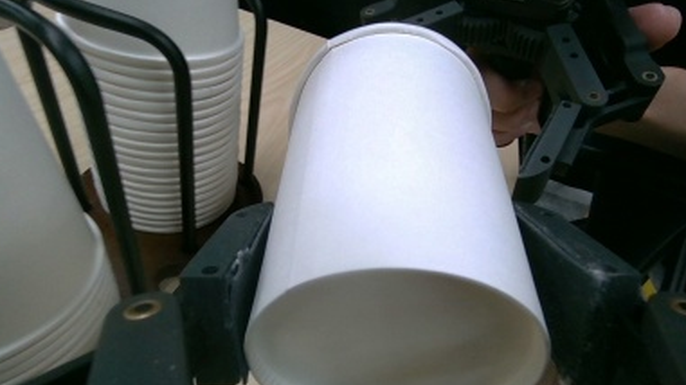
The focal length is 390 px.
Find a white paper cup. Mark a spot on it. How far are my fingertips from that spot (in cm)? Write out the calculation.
Where the fingertips would meet: pixel (386, 231), depth ≈ 11.4 cm
White paper cup: pixel (397, 331), depth ≈ 7.1 cm
Forward = object depth − fingertip depth = 7.1 − 11.4 = -4.3 cm
Right of the fingertips ≈ -0.2 cm
Down from the fingertips ≈ 1.6 cm
Straight-line distance = √(forward² + right² + down²) = √((-4.3)² + (-0.2)² + 1.6²) = 4.6 cm
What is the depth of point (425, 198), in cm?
6.7
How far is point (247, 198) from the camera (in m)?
0.247
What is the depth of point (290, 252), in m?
0.067
